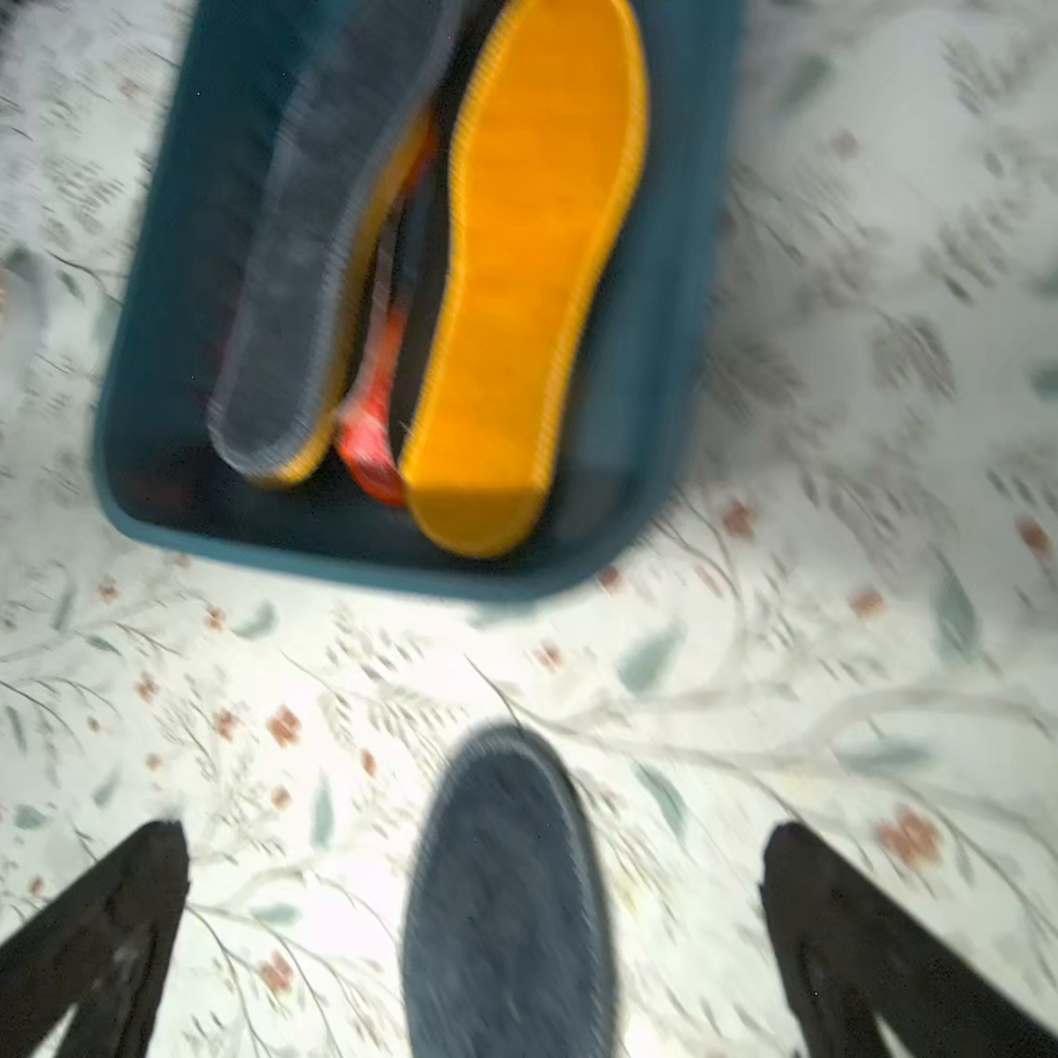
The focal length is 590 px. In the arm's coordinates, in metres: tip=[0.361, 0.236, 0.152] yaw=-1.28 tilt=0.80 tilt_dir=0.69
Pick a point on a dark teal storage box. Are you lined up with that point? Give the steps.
Dark teal storage box: pixel (179, 501)
Going straight down, the gripper lands at: (620, 762)
Gap right in the image ≈ -0.184 m
Gap up in the image ≈ 0.101 m
Image right, in the arm's axes = (cos(yaw), sin(yaw)) = (cos(-1.28), sin(-1.28)) = (0.287, -0.958)
Image up, in the arm's axes = (-sin(yaw), cos(yaw)) = (0.958, 0.287)
Move = gap right × image right + gap up × image up = -0.184 × (0.287, -0.958) + 0.101 × (0.958, 0.287) = (0.044, 0.205) m
New position = tip + move = (0.361, 0.236) + (0.044, 0.205) = (0.405, 0.441) m
Length of the move = √(0.044² + 0.205²) = 0.210 m
Lined up (within 0.02 m)? 0.210 ≥ 0.02, so no
